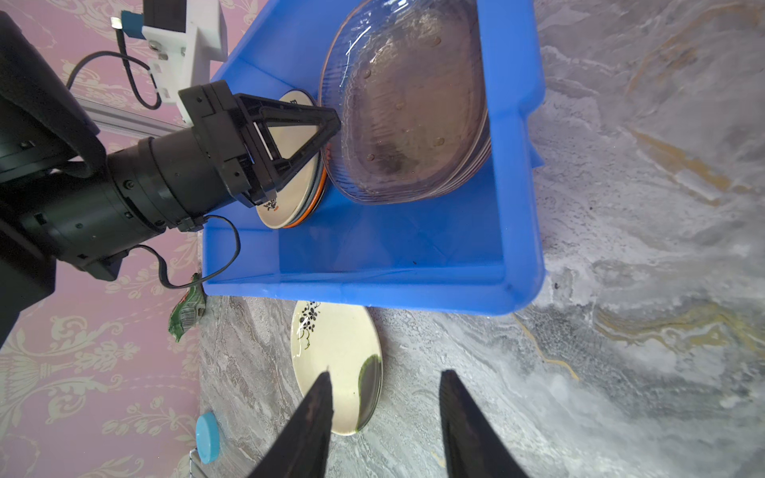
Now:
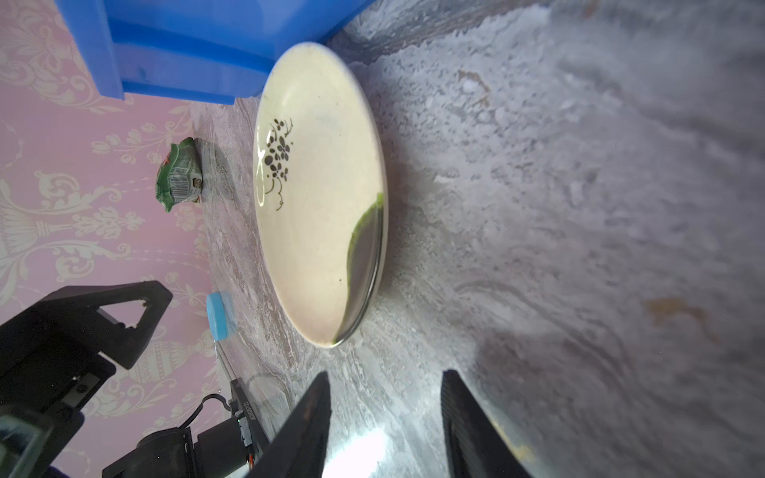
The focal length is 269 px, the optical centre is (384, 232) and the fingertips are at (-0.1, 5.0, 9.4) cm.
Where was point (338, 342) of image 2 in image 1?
[353, 432]
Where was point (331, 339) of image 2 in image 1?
[349, 430]
